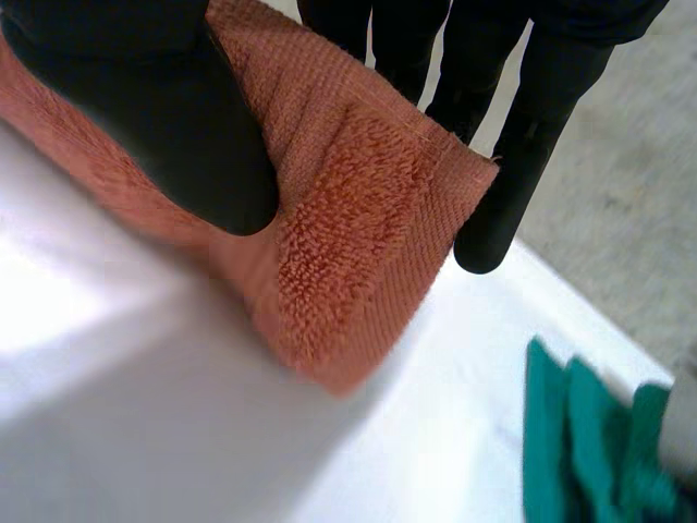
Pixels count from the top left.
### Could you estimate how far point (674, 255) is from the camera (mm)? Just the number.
486

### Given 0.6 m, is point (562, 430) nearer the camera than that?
Yes

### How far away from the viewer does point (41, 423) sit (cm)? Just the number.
12.7

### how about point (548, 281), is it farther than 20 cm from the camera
Yes

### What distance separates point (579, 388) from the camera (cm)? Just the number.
28.4

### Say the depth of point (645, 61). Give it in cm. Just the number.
45.1

